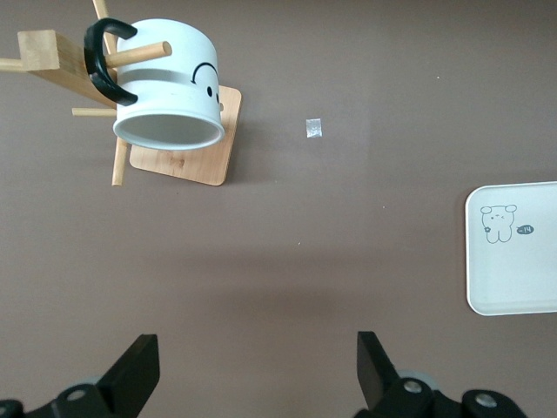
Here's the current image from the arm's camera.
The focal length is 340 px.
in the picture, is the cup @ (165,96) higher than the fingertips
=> Yes.
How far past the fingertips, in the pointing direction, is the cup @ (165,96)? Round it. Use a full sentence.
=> Only counting the approach direction, the cup @ (165,96) is forward of the fingertip plane by 12 centimetres.
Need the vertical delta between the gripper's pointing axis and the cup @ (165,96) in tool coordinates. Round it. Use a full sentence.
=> The gripper-frame vertical offset from the gripper line to the cup @ (165,96) comes out to 15 centimetres up.
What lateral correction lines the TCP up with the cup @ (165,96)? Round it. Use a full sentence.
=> Laterally, the cup @ (165,96) lies away from the gripper tips by 8 centimetres to the left.
